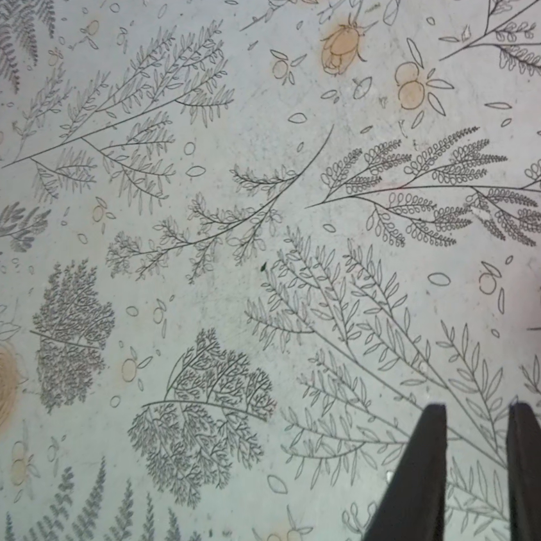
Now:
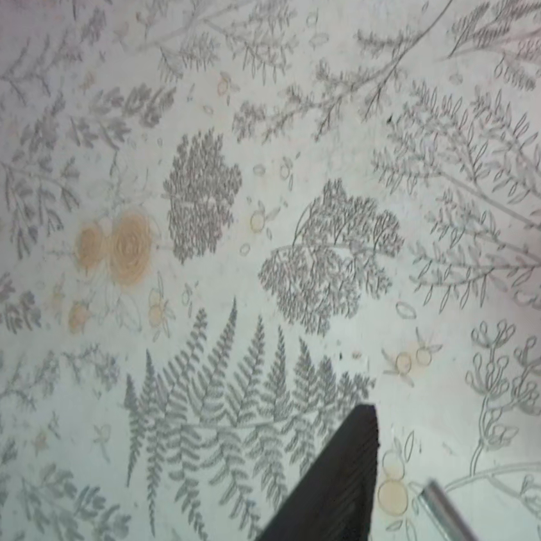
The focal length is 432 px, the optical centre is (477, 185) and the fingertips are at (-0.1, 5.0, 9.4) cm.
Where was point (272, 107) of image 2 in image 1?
[147, 241]
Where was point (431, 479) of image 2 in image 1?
out of view
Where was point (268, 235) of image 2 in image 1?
[139, 386]
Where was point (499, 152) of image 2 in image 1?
[370, 313]
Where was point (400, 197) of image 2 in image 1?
[273, 354]
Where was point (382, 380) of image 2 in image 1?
out of view
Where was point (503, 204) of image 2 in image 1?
[374, 371]
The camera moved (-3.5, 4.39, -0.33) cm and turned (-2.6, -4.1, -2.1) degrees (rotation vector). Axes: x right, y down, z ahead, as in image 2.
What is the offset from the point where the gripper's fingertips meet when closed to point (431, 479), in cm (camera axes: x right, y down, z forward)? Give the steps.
In image 1: out of view, so can't triangulate
Depth by eye ≈ 15.0 cm
Right of the camera ≈ -1.6 cm
Down from the camera ≈ 9.6 cm
From the fingertips = (right, down, depth) − fingertips = (-1.6, 9.6, 15.0) − (-0.1, 5.0, 9.4) = (-1.5, 4.6, 5.6) cm
Would the fingertips close on that exact spot? no
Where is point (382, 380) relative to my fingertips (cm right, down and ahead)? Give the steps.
In image 1: out of view, so can't triangulate
Depth by eye ≈ 16.2 cm
Right of the camera ≈ -3.5 cm
Down from the camera ≈ 6.9 cm
From the fingertips = (right, down, depth) − fingertips = (-3.5, 6.9, 16.2) − (-0.1, 5.0, 9.4) = (-3.4, 1.9, 6.8) cm
Would the fingertips close on that exact spot? no
